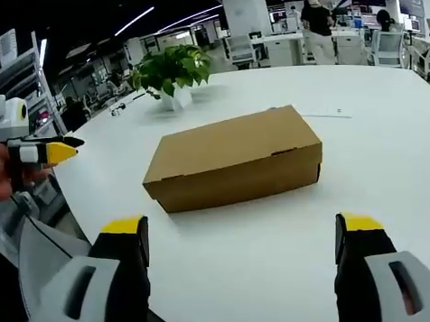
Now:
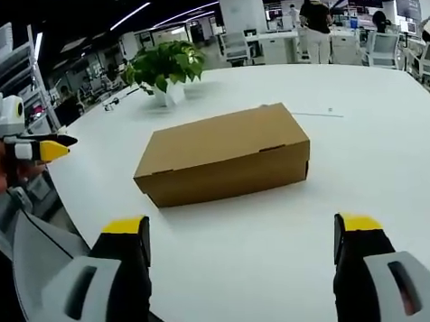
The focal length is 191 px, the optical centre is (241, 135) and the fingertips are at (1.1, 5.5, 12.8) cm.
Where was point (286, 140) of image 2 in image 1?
[297, 143]
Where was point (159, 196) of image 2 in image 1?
[169, 201]
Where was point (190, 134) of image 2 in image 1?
[199, 139]
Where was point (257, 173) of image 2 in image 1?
[268, 177]
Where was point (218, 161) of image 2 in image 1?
[228, 166]
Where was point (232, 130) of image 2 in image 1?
[242, 133]
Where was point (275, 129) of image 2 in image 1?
[286, 132]
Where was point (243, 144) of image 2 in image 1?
[254, 148]
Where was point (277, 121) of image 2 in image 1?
[288, 124]
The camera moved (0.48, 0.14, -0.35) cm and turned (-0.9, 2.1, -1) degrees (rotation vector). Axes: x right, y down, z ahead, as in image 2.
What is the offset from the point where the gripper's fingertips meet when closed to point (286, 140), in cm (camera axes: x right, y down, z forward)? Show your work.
Same point in image 1: (297, 143)
Lens distortion: small
Without the rotation = (297, 143) rotated by (0.9, -2.1, 1) degrees = (289, 141)
Parallax in x = 289 − 286 = 3 px, too small to triangulate
Estimated depth ≈ 29.0 cm
Right of the camera ≈ 7.0 cm
Down from the camera ≈ 0.8 cm
From the fingertips = (right, down, depth) − fingertips = (7.0, 0.8, 29.0) − (1.1, 5.5, 12.8) = (5.9, -4.7, 16.2) cm
Between the fingers? no
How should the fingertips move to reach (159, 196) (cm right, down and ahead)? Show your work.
Same point in image 1: (169, 201)
Lens distortion: too large to triangulate
Estimated depth ≈ 31.1 cm
Right of the camera ≈ -14.8 cm
Down from the camera ≈ 11.1 cm
From the fingertips = (right, down, depth) − fingertips = (-14.8, 11.1, 31.1) − (1.1, 5.5, 12.8) = (-15.9, 5.6, 18.3) cm
Between the fingers? no
